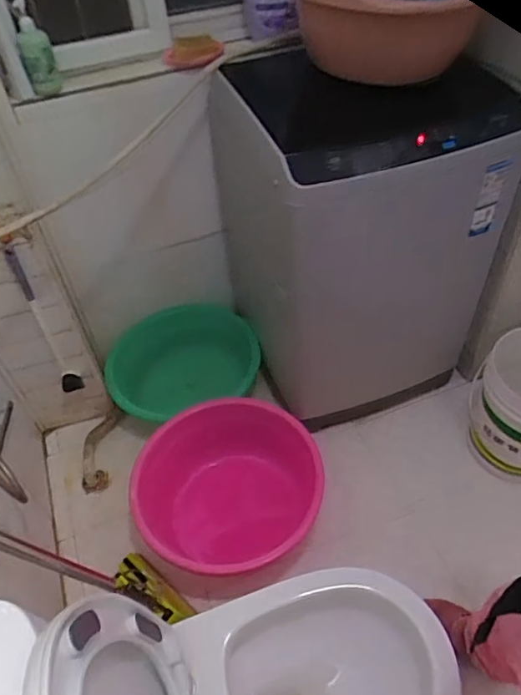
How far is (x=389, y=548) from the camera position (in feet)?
4.727

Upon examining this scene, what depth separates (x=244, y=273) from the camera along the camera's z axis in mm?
1883

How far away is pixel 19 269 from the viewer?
4.204 feet

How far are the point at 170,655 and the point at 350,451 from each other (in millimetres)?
887

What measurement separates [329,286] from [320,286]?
0.024 m

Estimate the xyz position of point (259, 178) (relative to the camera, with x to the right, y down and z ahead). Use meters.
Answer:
(-0.004, -0.496, 1.566)

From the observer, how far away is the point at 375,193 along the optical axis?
1.078 meters

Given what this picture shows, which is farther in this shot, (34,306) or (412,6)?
(34,306)

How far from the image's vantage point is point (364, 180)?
3.403ft

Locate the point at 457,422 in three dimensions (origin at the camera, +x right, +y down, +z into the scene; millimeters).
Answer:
(622, 237, 1659)

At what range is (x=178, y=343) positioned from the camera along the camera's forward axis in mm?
1681

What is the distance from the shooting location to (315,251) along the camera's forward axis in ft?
3.864

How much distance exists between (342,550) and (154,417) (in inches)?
25.75

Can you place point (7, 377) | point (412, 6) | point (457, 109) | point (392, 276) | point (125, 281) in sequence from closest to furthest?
point (412, 6)
point (457, 109)
point (392, 276)
point (7, 377)
point (125, 281)

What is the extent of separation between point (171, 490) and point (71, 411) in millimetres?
429

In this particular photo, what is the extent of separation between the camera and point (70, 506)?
1487mm

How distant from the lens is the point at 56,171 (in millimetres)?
1467

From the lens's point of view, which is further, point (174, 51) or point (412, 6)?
point (174, 51)

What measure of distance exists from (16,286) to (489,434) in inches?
50.68

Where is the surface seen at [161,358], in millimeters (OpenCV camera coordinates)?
(-310, 36, 1644)

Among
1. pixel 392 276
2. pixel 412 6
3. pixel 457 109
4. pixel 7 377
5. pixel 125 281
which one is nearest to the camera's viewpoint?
pixel 412 6

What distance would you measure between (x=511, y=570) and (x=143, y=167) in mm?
1439

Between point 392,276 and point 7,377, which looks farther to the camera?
point 7,377
